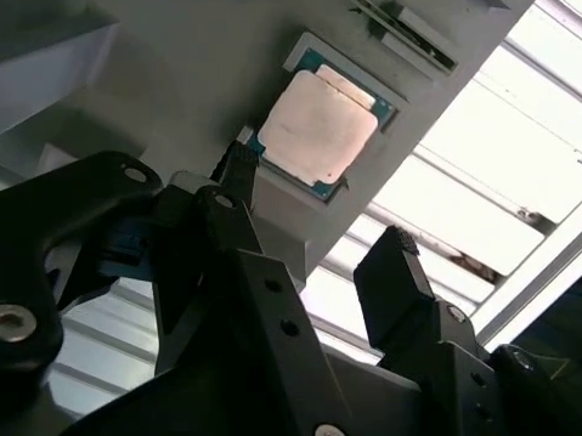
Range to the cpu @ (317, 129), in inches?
around 8.4 in

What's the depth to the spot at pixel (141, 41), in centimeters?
around 21.0 cm

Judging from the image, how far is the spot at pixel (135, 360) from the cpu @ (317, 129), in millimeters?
around 196 mm

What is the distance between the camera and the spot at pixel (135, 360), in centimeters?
around 30.7 cm

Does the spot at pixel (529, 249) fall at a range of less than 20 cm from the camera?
no

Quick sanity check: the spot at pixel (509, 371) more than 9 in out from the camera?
no

